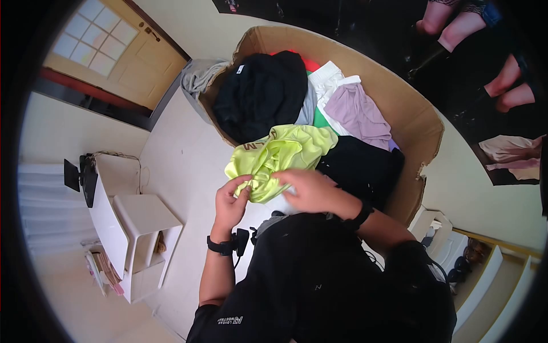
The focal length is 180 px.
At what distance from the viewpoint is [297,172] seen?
0.340m

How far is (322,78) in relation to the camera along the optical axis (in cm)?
56.6

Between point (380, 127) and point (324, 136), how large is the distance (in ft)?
0.865

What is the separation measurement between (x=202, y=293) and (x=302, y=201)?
327mm

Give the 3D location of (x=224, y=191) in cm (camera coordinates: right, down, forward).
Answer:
(-12.6, 2.9, 34.6)

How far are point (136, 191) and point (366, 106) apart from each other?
2460 mm

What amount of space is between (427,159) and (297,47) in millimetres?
634

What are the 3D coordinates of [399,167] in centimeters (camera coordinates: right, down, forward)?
(46.1, -4.0, 60.6)

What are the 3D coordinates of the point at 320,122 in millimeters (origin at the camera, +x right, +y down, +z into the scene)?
(121, -191, 594)

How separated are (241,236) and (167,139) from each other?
1.778 metres

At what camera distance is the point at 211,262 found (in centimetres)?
34.2

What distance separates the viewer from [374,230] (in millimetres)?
314

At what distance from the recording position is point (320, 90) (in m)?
0.560

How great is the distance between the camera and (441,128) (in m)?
0.389

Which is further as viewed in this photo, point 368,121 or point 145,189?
point 145,189

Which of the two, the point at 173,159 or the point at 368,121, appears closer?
the point at 368,121

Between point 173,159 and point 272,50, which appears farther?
point 173,159

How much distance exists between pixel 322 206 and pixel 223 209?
7.87 inches

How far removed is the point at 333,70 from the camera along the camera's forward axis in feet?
1.810

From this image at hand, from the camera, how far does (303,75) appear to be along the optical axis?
1.746ft

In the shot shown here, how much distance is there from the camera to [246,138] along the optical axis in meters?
0.549
